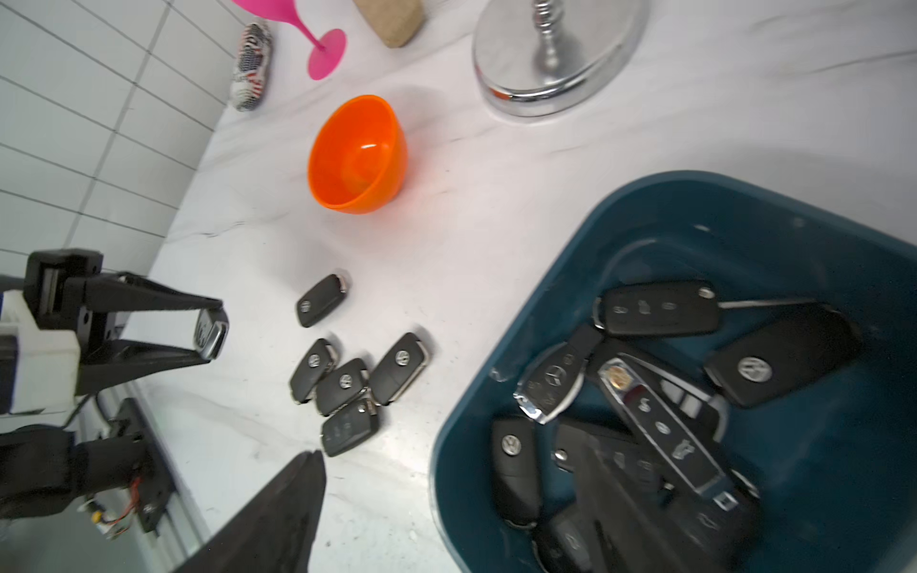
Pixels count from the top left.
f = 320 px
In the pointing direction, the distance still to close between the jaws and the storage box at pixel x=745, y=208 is 4 inches.
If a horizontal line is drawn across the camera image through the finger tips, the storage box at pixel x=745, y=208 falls above it.
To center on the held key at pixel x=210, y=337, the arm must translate left.
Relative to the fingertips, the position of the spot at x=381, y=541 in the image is lower.
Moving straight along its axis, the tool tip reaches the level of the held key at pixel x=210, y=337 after 6 inches.
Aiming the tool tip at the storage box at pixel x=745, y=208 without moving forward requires 6 inches to the right and 2 inches up.
